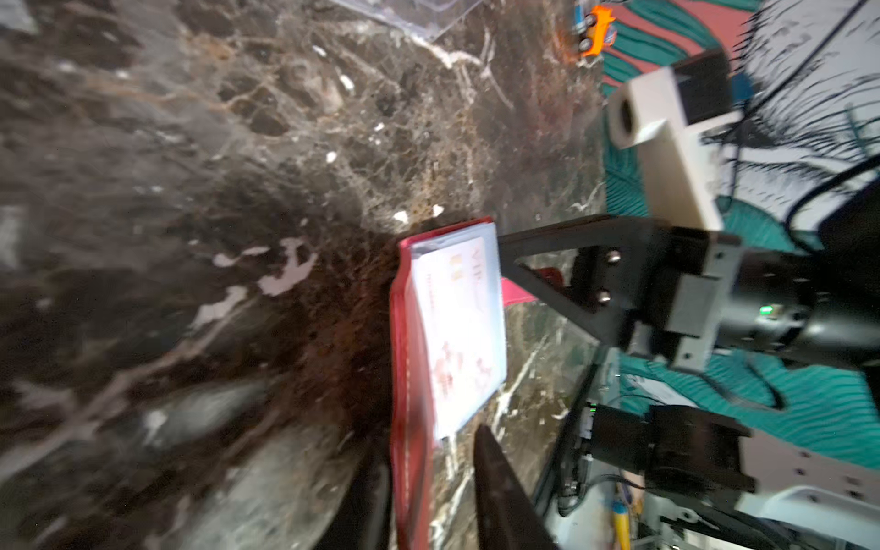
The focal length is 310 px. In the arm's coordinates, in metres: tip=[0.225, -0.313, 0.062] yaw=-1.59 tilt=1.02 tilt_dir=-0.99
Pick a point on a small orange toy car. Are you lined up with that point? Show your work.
Small orange toy car: at (594, 29)
Going straight down, the gripper lands at: (427, 439)
Error right in the image ≈ 0.318 m
Error up in the image ≈ 0.317 m
Image right, in the arm's axes = (cos(yaw), sin(yaw)) = (cos(-1.59), sin(-1.59)) = (-0.019, -1.000)
Image up, in the arm's axes = (-sin(yaw), cos(yaw)) = (1.000, -0.019)
Move = error right · image right + error up · image up = 0.318 · (-0.019, -1.000) + 0.317 · (1.000, -0.019) = (0.311, -0.324) m
New position = tip + move = (0.225, -0.313) + (0.311, -0.324) = (0.536, -0.637) m
Distance to move = √(0.311² + (-0.324)²) = 0.449 m
Lined up (within 0.02 m)? 0.449 ≥ 0.02, so no
